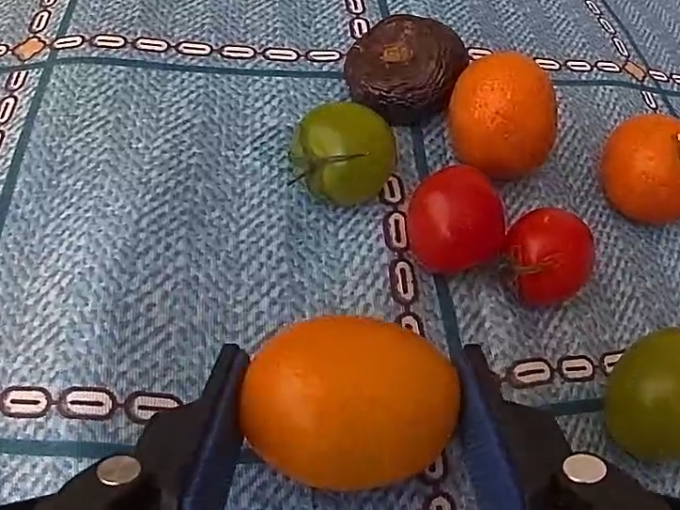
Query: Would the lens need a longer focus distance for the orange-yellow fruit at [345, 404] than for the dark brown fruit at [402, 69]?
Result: no
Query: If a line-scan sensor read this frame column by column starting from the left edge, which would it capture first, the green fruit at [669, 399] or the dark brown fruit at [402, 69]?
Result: the dark brown fruit
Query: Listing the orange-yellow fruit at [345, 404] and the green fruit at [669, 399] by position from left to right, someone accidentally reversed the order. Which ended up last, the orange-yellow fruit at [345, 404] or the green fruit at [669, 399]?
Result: the orange-yellow fruit
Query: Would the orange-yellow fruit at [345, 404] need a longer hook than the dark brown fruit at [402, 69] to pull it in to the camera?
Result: no
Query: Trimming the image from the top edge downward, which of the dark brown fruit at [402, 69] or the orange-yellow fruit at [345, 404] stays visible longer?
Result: the orange-yellow fruit
